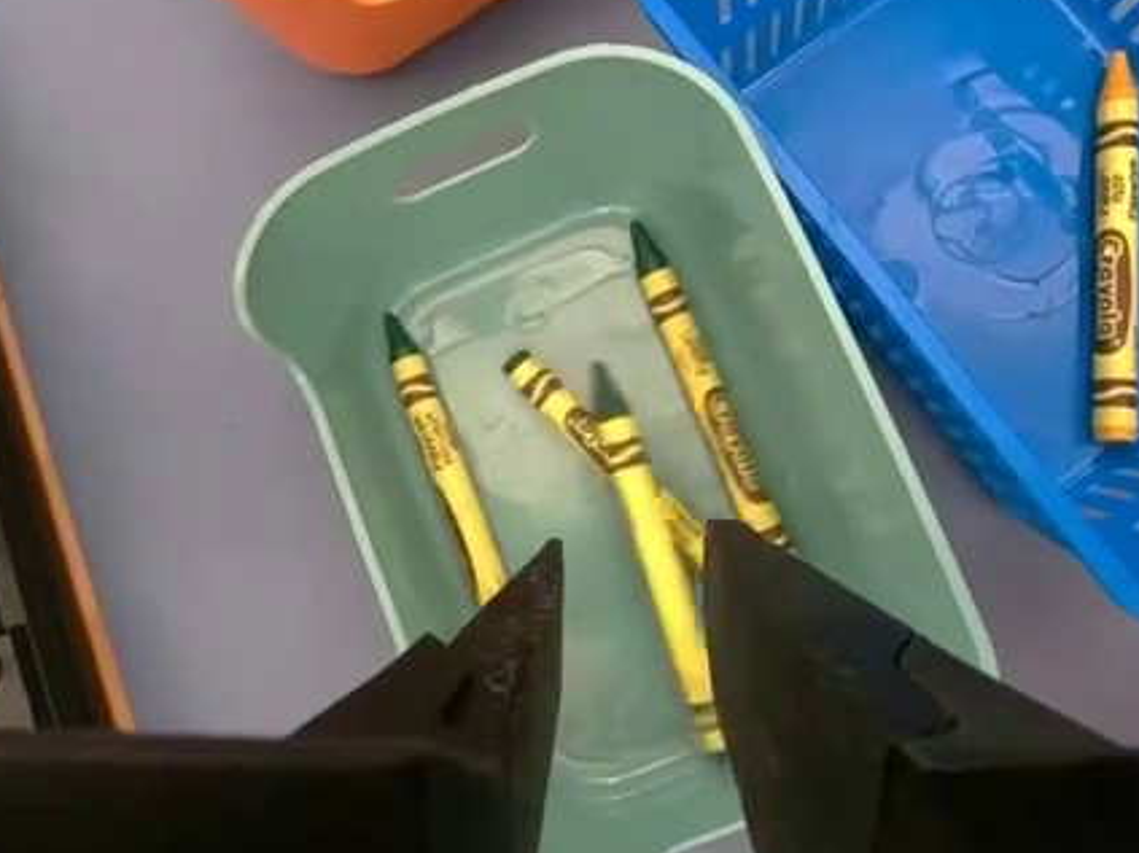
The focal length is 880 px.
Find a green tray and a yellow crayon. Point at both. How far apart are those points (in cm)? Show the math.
Green tray: pixel (453, 224), depth ≈ 20.5 cm
Yellow crayon: pixel (1118, 103), depth ≈ 20.0 cm
Gap across the image ≈ 15.7 cm
Depth gap = 20.5 − 20.0 = 0.5 cm
Total distance = √(gap across the image² + depth gap²) = √(15.7² + 0.5²) = 15.7 cm
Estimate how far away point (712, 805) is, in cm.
18.0
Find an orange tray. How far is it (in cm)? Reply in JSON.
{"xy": [364, 20], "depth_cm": 19.8}
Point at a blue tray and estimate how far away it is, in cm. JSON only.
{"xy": [908, 36], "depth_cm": 21.6}
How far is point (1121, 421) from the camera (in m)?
0.192
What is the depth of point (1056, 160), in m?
0.208
